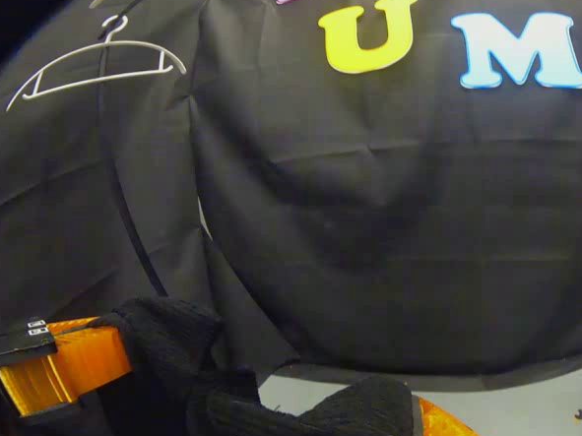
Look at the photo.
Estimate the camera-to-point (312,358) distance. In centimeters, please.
111.3 centimeters
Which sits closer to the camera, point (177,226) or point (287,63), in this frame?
point (287,63)
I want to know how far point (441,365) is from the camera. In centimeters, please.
89.4 centimeters
